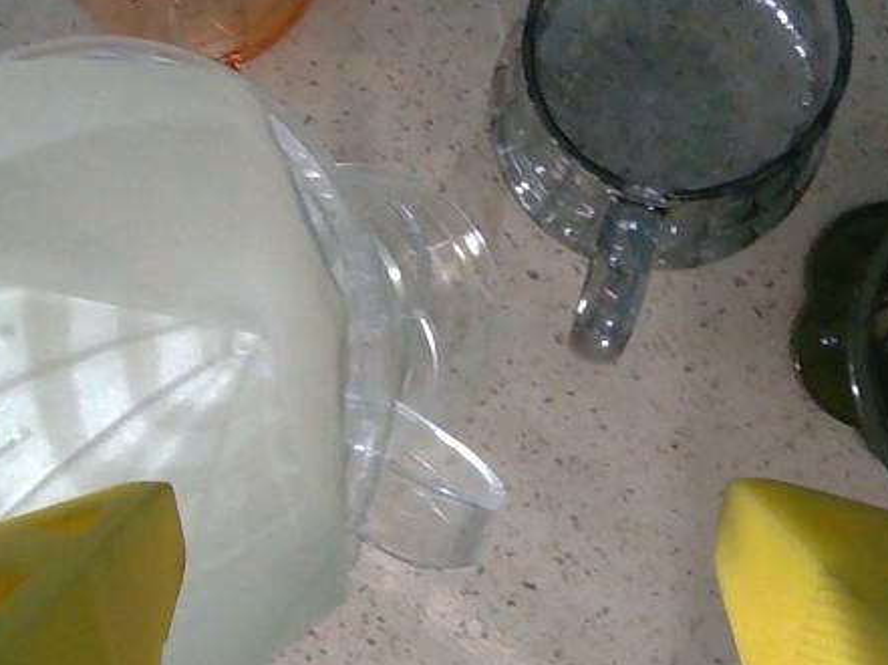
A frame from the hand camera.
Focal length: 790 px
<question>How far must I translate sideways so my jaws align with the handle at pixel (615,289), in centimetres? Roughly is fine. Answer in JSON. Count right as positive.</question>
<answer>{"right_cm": 4}</answer>
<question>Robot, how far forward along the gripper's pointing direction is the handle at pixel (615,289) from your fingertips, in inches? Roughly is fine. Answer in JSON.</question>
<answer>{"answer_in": 4}</answer>
